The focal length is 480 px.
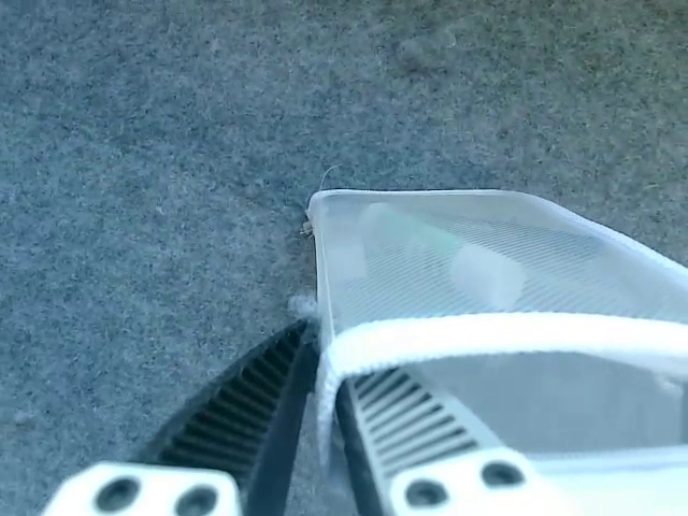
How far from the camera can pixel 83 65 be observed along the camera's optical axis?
0.298 metres

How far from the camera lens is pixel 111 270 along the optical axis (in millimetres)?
282

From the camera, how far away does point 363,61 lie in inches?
11.93

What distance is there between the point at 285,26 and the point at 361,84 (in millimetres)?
61

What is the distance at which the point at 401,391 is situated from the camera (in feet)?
0.349

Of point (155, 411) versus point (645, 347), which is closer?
point (645, 347)

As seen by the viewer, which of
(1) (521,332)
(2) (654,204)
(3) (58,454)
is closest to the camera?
(1) (521,332)

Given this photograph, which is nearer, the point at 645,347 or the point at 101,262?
the point at 645,347

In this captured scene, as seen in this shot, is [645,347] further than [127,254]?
No

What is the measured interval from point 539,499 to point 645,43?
33.7 cm

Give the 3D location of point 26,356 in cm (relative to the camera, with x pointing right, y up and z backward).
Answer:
(-17.9, -5.5, -27.5)

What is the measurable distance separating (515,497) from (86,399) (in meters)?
0.266

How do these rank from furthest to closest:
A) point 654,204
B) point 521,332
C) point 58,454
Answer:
point 654,204
point 58,454
point 521,332

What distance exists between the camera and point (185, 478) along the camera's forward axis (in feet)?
0.249

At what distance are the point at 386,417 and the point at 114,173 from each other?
25.4 centimetres

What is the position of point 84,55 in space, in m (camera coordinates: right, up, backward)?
(-0.159, 0.125, -0.299)

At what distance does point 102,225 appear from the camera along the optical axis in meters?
0.286

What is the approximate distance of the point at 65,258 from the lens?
11.12 inches

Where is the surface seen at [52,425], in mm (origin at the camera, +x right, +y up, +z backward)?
(-162, -93, -271)

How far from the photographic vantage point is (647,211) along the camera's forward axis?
11.62 inches

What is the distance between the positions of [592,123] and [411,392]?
26.6 centimetres

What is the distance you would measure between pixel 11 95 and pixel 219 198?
0.143m

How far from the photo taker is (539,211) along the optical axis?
286mm
